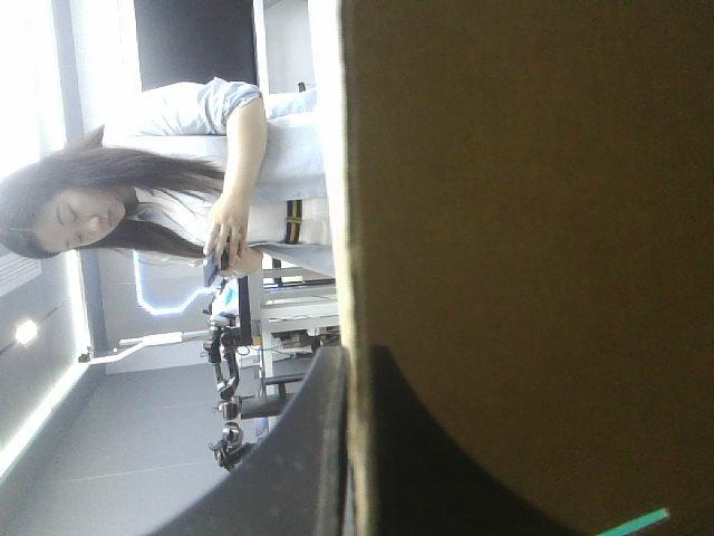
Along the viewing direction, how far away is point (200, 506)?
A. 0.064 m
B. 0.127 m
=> A
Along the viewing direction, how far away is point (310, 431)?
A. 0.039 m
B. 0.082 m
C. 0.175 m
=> B
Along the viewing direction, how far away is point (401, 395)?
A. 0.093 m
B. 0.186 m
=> A
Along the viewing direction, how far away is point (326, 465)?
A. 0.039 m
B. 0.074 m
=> B
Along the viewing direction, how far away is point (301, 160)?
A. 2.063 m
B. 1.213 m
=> B
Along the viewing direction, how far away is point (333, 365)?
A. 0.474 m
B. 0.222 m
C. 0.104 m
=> C
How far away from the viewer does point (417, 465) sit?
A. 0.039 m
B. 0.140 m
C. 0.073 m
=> C
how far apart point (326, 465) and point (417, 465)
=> 0.012 m
